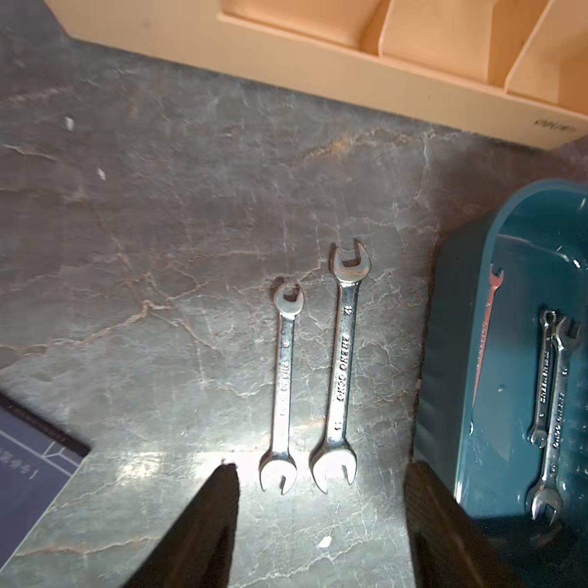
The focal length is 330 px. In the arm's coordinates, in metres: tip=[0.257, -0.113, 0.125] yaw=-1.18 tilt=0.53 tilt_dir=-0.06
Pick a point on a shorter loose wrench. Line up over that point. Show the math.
Shorter loose wrench: at (284, 387)
Going straight down, the gripper lands at: (276, 379)
Offset right in the image ≈ 0.005 m
Offset up in the image ≈ -0.005 m
Image right, in the arm's axes = (cos(yaw), sin(yaw)) = (cos(-1.18), sin(-1.18)) = (0.381, -0.925)
Image up, in the arm's axes = (-sin(yaw), cos(yaw)) = (0.925, 0.381)
Move = offset right × image right + offset up × image up = 0.005 × (0.381, -0.925) + (-0.005) × (0.925, 0.381) = (-0.003, -0.007) m
New position = tip + move = (0.257, -0.113) + (-0.003, -0.007) = (0.254, -0.120) m
Distance to move = √((-0.003)² + (-0.007)²) = 0.008 m
Lined up before moving (within 0.02 m)? 0.008 < 0.02, so yes
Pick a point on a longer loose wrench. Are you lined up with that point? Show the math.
Longer loose wrench: at (341, 371)
Going straight down, the gripper lands at: (276, 379)
Offset right in the image ≈ 0.042 m
Offset up in the image ≈ 0.003 m
Image right, in the arm's axes = (cos(yaw), sin(yaw)) = (cos(-1.18), sin(-1.18)) = (0.381, -0.925)
Image up, in the arm's axes = (-sin(yaw), cos(yaw)) = (0.925, 0.381)
Move = offset right × image right + offset up × image up = 0.042 × (0.381, -0.925) + 0.003 × (0.925, 0.381) = (0.019, -0.038) m
New position = tip + move = (0.257, -0.113) + (0.019, -0.038) = (0.276, -0.151) m
Distance to move = √(0.019² + (-0.038)²) = 0.042 m
Lined up (within 0.02 m)? 0.042 ≥ 0.02, so no
